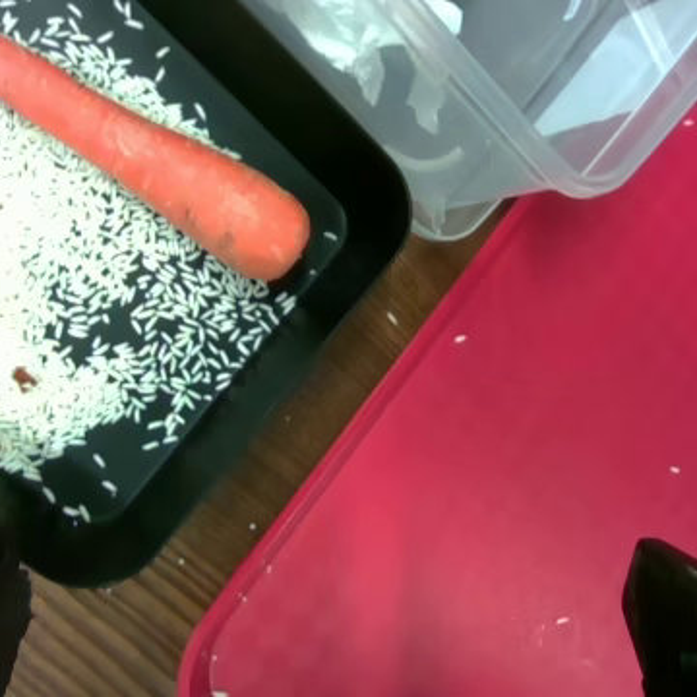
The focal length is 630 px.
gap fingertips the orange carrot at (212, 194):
15.5 centimetres
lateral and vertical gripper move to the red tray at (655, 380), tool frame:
17.4 centimetres right; 8.7 centimetres down
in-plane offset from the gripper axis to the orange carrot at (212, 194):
3.9 centimetres left; 2.5 centimetres up
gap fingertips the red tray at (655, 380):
29.3 centimetres
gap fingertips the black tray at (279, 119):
19.7 centimetres
